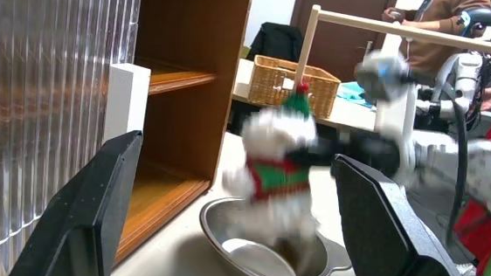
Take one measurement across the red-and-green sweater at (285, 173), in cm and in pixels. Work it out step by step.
True span ≈ 5.0 cm
Opposite edges: (253, 180), (309, 169)
Apparent span = √((309 − 253)² + (180 − 169)²) = 57 px
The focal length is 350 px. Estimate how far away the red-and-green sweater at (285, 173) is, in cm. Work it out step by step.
Depth = focal length × true span / apparent span = 350 × 5.0 / 57 = 30.7 cm
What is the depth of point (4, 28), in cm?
15.7
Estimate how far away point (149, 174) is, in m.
0.49
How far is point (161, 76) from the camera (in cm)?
34.3
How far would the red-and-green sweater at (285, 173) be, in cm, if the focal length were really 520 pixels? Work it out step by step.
Depth = focal length × true span / apparent span = 520 × 5.0 / 57 = 45.6 cm
